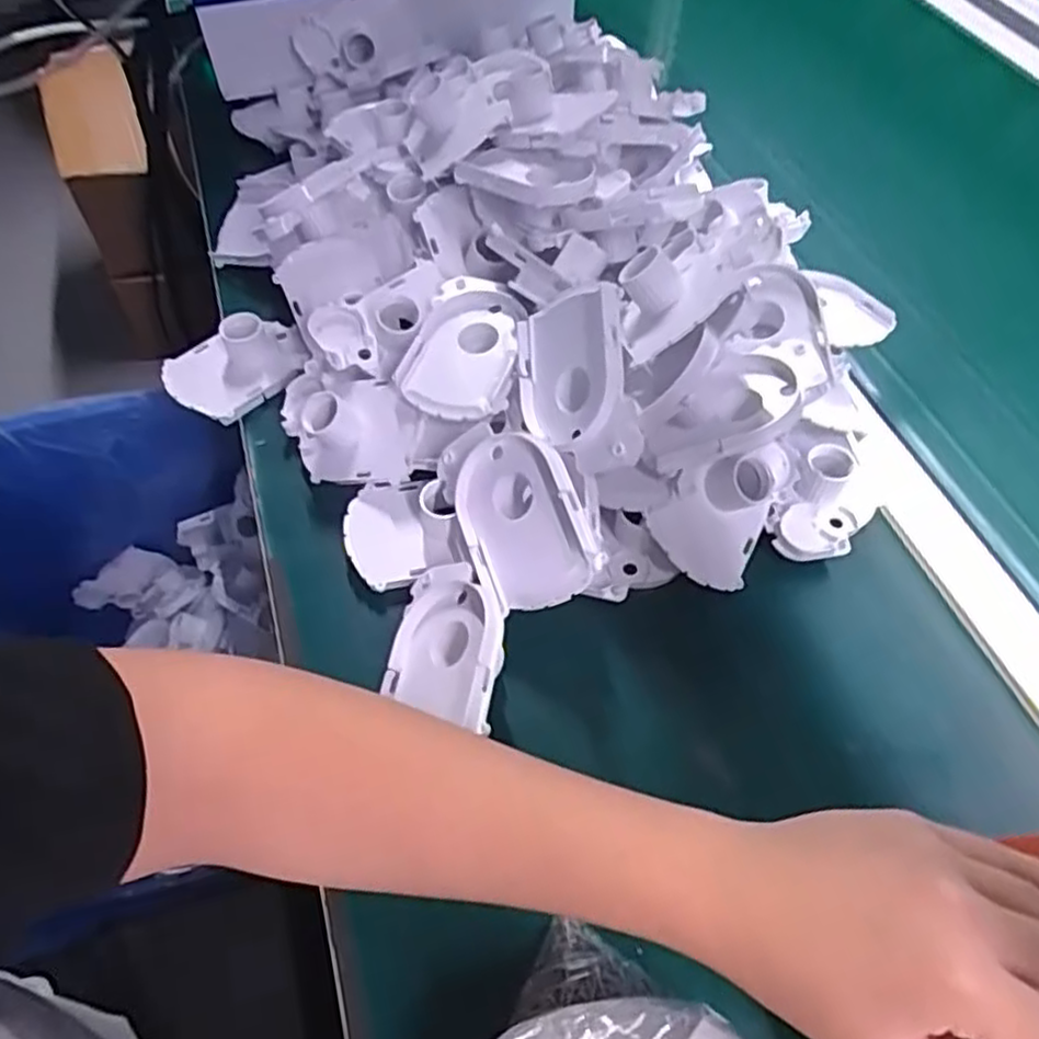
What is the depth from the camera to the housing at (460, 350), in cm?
45.0
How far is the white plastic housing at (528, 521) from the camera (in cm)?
39.3
